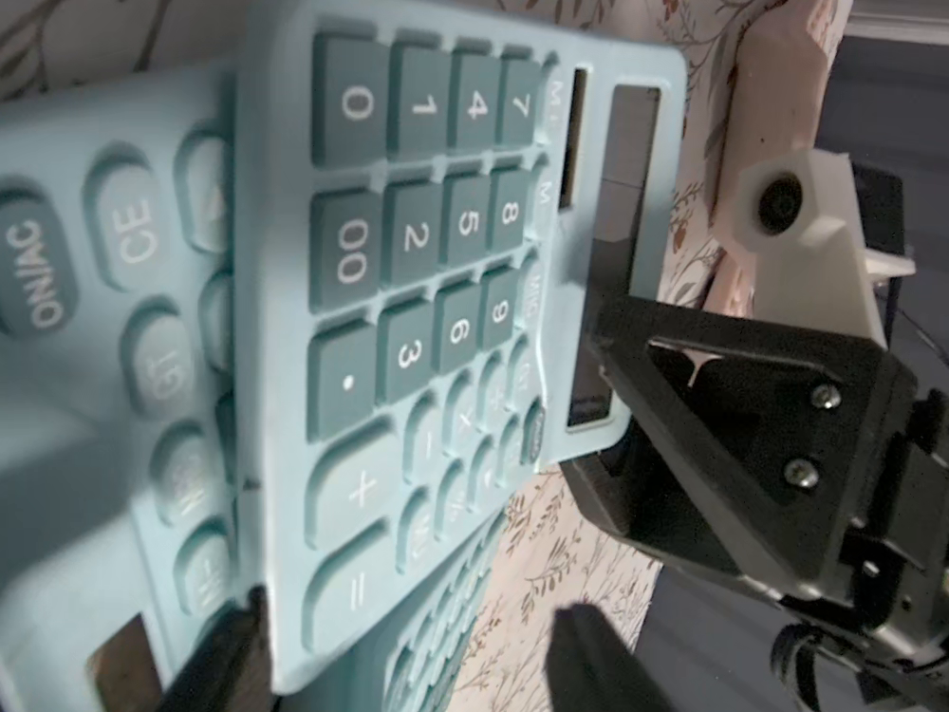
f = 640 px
How far is the top teal calculator at <430, 297> beyond where the jaws currently end, along the gripper axis? Roughly is fine. 2 inches
Tell me the up/down offset of the top teal calculator at <430, 297> relative to the end effector's line of sight in the wrist image. Roughly is fine. Up by 1 inch
